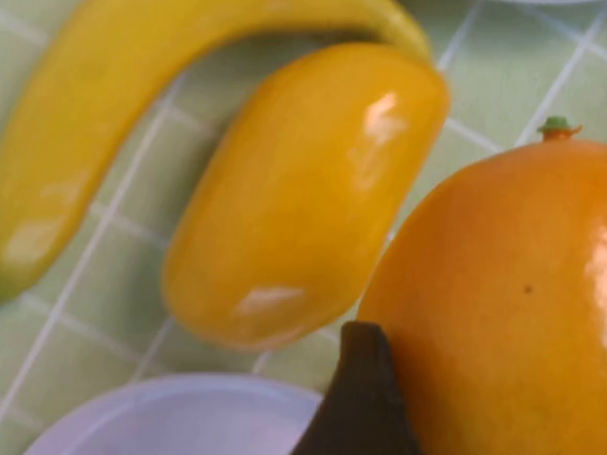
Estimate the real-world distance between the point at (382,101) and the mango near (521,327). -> 124 millimeters.
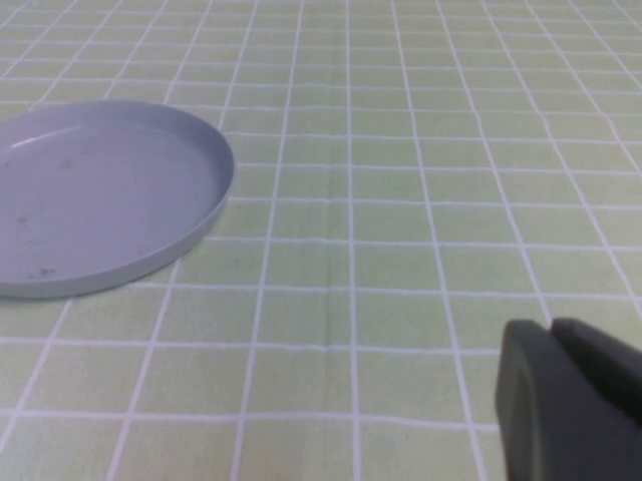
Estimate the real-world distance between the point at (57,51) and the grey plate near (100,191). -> 273 millimeters.
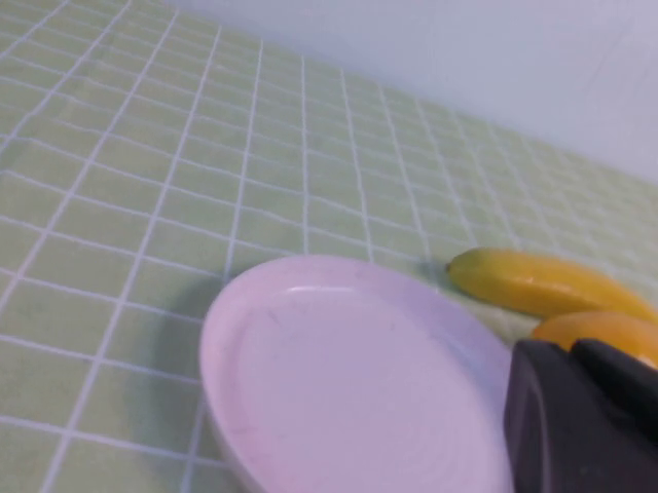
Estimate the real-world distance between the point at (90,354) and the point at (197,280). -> 81 millimeters.
